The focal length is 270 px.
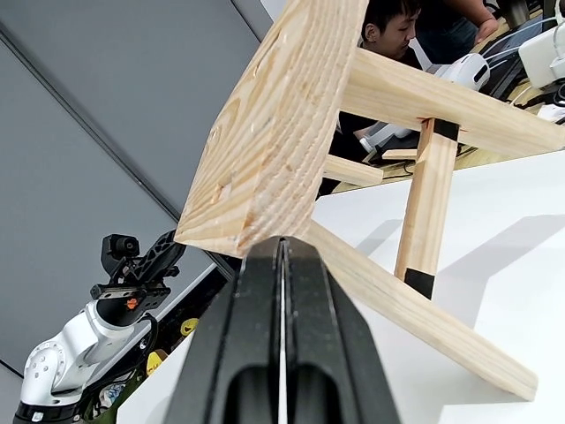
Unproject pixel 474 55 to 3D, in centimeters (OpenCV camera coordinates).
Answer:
(37.3, -33.4, 51.6)

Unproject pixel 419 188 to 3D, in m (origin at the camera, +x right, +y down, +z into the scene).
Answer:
(0.092, -0.026, 0.179)

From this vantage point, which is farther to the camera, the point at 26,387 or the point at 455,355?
the point at 26,387

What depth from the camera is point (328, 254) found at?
0.431ft

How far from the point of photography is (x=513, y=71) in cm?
55.9

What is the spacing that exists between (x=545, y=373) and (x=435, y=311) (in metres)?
0.115

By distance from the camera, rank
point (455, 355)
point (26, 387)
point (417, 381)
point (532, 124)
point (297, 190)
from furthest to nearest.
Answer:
point (26, 387)
point (417, 381)
point (532, 124)
point (455, 355)
point (297, 190)

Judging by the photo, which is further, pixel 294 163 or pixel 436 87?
pixel 436 87

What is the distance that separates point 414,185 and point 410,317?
0.292ft

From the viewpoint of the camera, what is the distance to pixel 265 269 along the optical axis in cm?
7.7

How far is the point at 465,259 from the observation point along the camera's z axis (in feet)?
0.986

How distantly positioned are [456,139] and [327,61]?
0.370 ft

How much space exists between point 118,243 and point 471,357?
1.140 ft

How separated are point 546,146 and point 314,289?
239mm

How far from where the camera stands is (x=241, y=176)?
12.9cm

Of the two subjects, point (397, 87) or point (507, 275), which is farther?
point (507, 275)

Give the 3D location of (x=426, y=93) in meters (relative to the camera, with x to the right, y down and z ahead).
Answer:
(0.091, -0.085, 0.169)

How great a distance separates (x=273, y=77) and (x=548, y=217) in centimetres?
31.4

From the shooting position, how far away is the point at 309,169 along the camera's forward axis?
0.392 ft

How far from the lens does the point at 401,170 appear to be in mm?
592

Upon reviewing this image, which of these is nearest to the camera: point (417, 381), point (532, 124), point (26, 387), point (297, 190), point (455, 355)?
point (297, 190)

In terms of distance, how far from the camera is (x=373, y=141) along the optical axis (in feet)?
2.346

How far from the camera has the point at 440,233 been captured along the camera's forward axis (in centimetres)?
17.7
